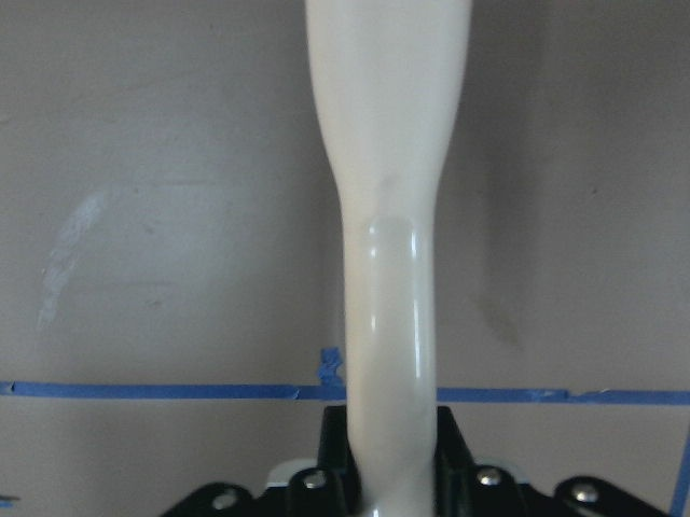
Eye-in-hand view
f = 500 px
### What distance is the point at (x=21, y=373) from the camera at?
Somewhere near 323 millimeters.

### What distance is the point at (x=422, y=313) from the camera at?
Somewhere near 120 millimeters.

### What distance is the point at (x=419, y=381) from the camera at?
Somewhere near 122 millimeters.

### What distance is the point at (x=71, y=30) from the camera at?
Somewhere near 274 millimeters.

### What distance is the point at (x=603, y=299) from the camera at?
Somewhere near 306 millimeters.

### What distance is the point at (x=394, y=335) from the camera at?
Somewhere near 119 millimeters.

